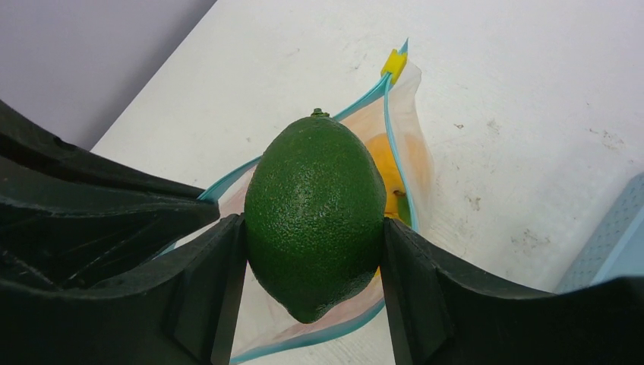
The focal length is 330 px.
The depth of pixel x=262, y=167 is 13.4 cm.
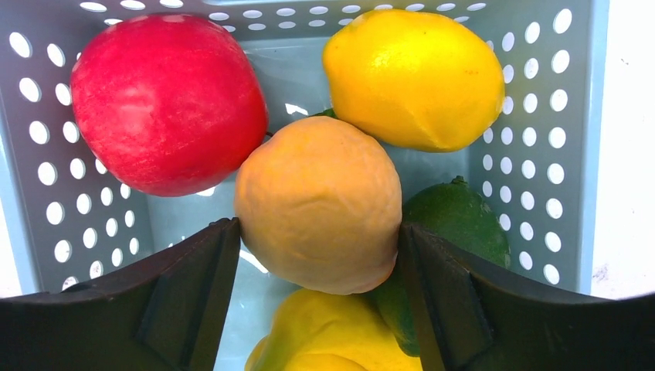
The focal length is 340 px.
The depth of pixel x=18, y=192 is 10.9 cm.
